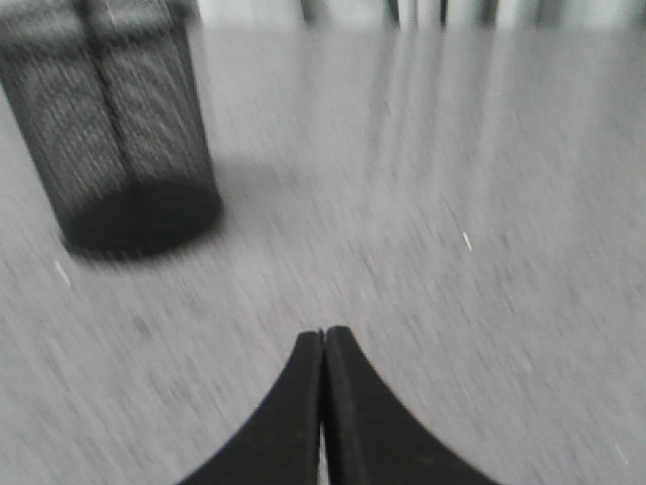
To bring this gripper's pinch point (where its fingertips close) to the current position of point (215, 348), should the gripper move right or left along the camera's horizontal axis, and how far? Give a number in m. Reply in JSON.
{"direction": "left", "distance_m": 0.044}

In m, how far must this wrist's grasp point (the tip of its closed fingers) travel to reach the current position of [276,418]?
0.04

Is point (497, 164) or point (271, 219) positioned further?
point (497, 164)

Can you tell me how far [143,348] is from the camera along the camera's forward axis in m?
0.19

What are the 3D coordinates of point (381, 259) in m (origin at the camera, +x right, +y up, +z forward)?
(0.026, -0.013, 0.236)

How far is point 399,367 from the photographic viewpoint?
18.2 centimetres

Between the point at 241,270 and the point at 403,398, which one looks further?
the point at 241,270

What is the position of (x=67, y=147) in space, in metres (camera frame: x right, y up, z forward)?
(-0.106, 0.035, 0.203)

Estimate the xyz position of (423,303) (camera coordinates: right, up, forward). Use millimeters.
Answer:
(41, -30, 210)

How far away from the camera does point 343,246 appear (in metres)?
0.24

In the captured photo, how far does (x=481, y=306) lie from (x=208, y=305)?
0.12 m

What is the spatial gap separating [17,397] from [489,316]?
17.9 centimetres

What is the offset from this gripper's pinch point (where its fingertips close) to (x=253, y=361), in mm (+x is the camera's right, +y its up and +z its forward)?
(-28, -17, 70)

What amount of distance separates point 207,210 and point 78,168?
0.208ft

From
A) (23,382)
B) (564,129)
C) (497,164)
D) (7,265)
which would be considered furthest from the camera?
(564,129)

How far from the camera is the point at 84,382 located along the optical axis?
0.595 feet

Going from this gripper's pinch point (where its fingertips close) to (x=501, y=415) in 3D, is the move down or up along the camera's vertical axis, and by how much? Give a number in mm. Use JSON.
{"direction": "down", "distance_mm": 29}

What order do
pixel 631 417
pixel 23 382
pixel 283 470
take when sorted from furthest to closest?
pixel 23 382
pixel 631 417
pixel 283 470

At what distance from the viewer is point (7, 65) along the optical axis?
0.18m

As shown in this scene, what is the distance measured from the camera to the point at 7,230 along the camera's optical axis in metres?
0.26

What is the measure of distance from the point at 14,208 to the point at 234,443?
0.27 metres

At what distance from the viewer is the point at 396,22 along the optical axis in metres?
0.62

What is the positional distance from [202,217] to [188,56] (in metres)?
0.08

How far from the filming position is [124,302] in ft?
0.71

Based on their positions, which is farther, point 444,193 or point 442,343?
point 444,193

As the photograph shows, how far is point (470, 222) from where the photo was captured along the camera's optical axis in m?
0.26

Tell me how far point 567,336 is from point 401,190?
0.415 feet
